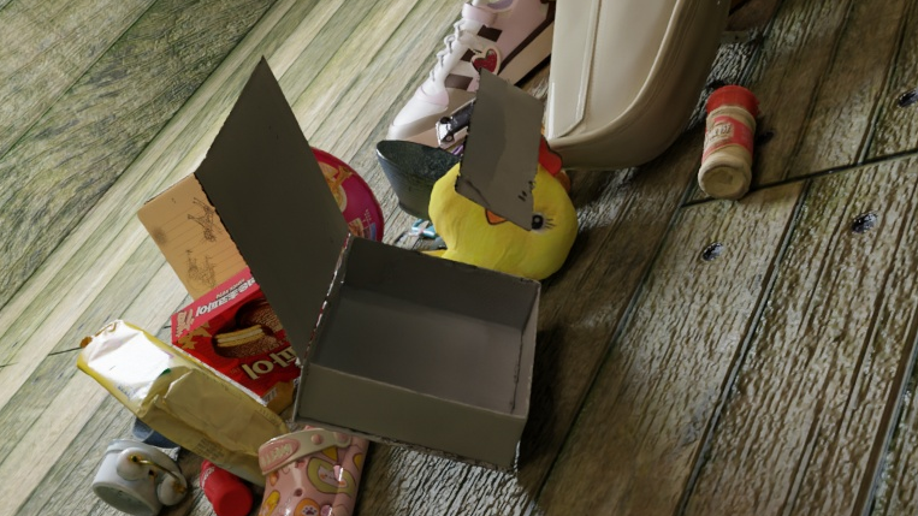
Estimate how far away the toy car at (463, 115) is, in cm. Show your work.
Endpoints: (437, 142), (507, 81)
Physical span ≈ 11.1 cm
Span in pixels = √((507 - 437)² + (142 - 81)²) = 93 px
Focal length ≈ 1100 px
Distance from the camera = focal length × physical span / span in pixels = 1100 × 11.1 / 93 = 131.3 cm
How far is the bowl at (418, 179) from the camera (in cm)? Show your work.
Endpoints: (376, 156), (460, 156)
Physical span ≈ 8.9 cm
Span in pixels = 460 - 376 = 84 px
Distance from the camera = focal length × physical span / span in pixels = 1100 × 8.9 / 84 = 116.5 cm
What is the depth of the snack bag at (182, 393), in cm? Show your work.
Endpoints: (85, 341), (261, 445)
Physical span ≈ 19.7 cm
Span in pixels = √((261 - 85)² + (445 - 341)²) = 204 px
Distance from the camera = focal length × physical span / span in pixels = 1100 × 19.7 / 204 = 106.2 cm
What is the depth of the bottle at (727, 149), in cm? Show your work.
Endpoints: (734, 84), (723, 200)
Physical span ≈ 9.2 cm
Span in pixels = √((734 - 723)² + (200 - 84)²) = 117 px
Distance from the camera = focal length × physical span / span in pixels = 1100 × 9.2 / 117 = 86.5 cm
